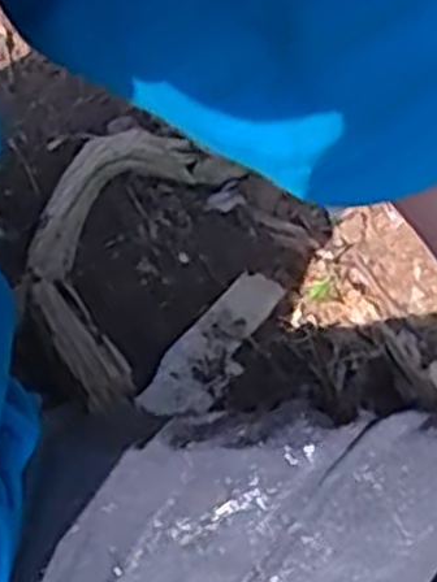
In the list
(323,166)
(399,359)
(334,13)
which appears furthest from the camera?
(399,359)

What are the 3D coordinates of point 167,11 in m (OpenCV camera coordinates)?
(-0.011, -0.061, 0.210)

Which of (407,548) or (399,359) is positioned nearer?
(407,548)

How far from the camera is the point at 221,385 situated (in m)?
0.684

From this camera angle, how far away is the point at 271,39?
0.701 feet

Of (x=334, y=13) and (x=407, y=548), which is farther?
(x=407, y=548)

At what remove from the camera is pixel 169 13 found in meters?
0.210

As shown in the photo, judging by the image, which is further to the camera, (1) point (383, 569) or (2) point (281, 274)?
(2) point (281, 274)

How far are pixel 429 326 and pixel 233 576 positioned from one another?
452 mm

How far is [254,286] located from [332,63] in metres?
0.546

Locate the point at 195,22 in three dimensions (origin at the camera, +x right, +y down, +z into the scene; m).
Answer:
(-0.005, -0.059, 0.212)

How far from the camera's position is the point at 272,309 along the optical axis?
2.448 feet

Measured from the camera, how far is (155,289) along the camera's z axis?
0.746 meters

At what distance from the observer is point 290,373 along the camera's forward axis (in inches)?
27.62

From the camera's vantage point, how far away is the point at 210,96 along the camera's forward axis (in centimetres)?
22.8

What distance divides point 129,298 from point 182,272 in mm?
57

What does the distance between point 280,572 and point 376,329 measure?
41.1cm

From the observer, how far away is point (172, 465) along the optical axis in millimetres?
402

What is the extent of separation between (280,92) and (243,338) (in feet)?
1.631

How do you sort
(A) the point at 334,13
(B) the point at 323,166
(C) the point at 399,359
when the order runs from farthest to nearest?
(C) the point at 399,359, (B) the point at 323,166, (A) the point at 334,13

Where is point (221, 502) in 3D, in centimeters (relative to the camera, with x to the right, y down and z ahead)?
(0.2, 8.2, 38.8)

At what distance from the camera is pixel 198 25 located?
0.213m

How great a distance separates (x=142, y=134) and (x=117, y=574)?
0.458 meters
